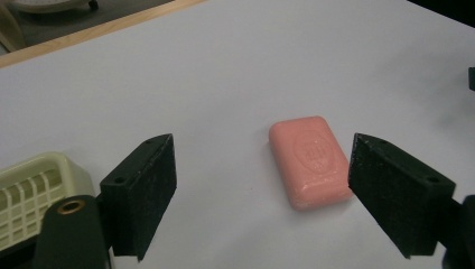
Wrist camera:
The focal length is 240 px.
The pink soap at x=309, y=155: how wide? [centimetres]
The span of the pink soap at x=309, y=155 from edge to edge is 5.3 cm.
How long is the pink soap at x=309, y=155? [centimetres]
Along its longest axis, the pink soap at x=309, y=155 measures 7.5 cm.
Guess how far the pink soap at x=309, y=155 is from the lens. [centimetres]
The pink soap at x=309, y=155 appears at a camera distance of 19.6 cm.
